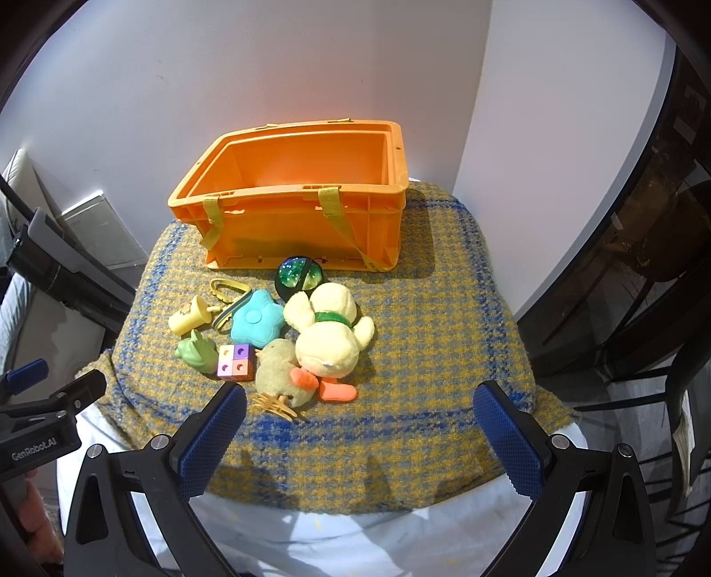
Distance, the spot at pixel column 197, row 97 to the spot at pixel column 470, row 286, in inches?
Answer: 22.2 inches
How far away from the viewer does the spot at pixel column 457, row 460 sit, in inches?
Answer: 9.1 inches
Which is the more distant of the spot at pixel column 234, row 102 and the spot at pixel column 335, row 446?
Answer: the spot at pixel column 234, row 102
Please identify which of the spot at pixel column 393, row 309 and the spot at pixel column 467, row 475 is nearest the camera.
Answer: the spot at pixel column 467, row 475
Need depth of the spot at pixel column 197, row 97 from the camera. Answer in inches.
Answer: 13.2 inches
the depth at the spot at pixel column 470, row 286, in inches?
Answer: 13.2 inches
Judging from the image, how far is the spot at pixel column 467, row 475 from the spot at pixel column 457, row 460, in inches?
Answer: 0.8 inches
